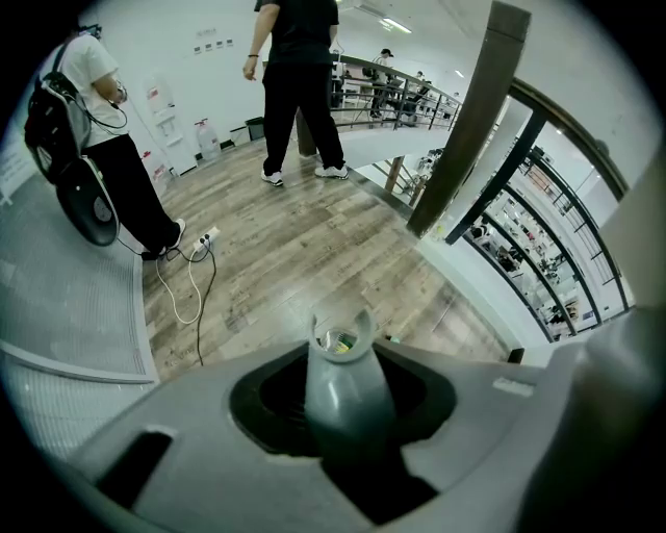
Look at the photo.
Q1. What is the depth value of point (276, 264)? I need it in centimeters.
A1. The distance from the camera to point (276, 264) is 88.6 cm.

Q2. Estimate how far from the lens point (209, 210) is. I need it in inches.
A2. The z-distance from the camera to point (209, 210) is 43.5 in.

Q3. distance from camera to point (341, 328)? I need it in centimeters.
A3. Looking through the camera, point (341, 328) is about 73.2 cm away.

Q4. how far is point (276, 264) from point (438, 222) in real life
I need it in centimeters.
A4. Measured point to point, point (438, 222) and point (276, 264) are 101.6 cm apart.

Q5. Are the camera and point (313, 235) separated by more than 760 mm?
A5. yep

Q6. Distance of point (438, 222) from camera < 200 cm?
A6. yep

